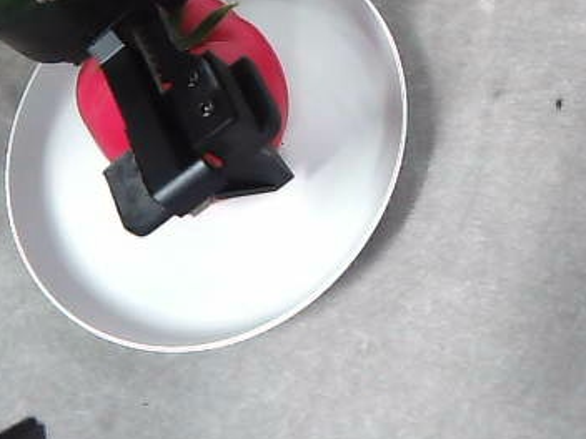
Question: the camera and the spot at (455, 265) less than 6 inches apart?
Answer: no

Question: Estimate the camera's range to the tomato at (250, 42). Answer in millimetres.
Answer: It's roughly 272 millimetres from the lens.

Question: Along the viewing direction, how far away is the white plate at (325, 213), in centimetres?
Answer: Roughly 31.1 centimetres from the viewpoint.

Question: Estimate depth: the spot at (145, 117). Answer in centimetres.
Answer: I'd estimate 22.1 centimetres.

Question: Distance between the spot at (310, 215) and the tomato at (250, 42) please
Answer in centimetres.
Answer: 7.7 centimetres

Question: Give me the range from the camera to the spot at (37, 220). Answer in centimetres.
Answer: Close to 34.7 centimetres.

